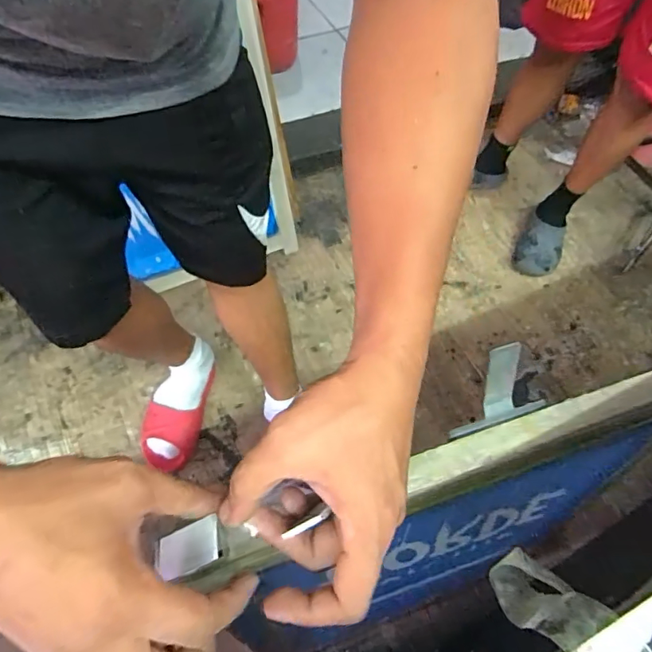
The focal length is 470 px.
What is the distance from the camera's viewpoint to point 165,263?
1.13 metres

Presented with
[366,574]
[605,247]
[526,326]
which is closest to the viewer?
[366,574]

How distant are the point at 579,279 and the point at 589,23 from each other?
64.6cm

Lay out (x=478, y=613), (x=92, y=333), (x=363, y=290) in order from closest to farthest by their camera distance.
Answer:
1. (x=363, y=290)
2. (x=92, y=333)
3. (x=478, y=613)

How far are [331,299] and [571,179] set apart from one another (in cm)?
69.2

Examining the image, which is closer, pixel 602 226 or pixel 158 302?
pixel 158 302

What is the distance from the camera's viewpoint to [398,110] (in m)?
0.26

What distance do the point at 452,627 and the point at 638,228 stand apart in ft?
3.92

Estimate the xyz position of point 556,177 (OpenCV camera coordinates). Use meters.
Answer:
(0.757, -0.486, 1.542)

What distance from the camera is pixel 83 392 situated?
1045 millimetres

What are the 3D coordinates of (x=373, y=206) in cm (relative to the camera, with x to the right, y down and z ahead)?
(2.8, -7.0, 27.4)

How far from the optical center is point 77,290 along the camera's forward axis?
1.794 feet

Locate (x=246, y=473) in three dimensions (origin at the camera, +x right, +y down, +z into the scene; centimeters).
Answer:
(-4.1, 7.5, 23.8)

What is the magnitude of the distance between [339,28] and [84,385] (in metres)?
1.55

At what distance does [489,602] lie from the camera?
0.79 meters

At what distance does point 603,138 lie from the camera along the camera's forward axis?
1044 millimetres

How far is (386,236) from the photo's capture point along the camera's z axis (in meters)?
0.26

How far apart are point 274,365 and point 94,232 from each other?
1.233 ft

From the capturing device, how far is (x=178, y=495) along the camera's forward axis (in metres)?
0.25

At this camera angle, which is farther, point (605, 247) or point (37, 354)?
point (605, 247)

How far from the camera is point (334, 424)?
0.23 m

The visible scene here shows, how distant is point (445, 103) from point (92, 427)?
3.299ft
